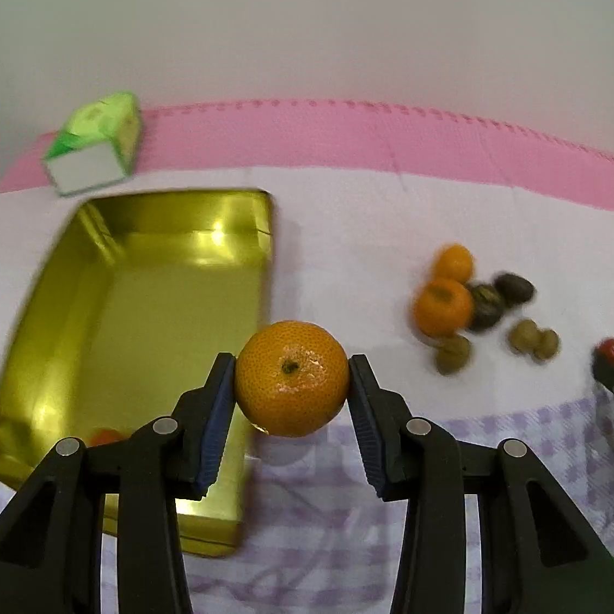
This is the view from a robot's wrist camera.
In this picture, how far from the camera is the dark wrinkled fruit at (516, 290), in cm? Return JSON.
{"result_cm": 21.5}

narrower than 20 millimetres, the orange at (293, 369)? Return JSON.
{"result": false}

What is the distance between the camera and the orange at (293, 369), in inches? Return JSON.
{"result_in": 4.0}

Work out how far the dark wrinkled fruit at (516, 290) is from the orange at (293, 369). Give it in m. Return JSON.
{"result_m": 0.207}

